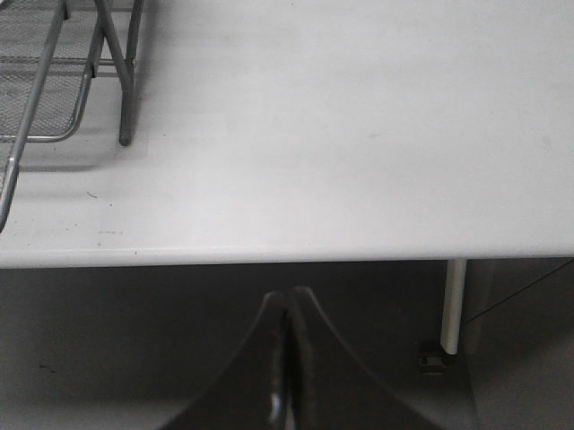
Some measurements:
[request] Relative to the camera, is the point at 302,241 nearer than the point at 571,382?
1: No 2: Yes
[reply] 2
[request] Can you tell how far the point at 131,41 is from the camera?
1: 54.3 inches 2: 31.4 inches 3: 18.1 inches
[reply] 3
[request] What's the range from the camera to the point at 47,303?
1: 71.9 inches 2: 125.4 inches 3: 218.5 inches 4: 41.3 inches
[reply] 4
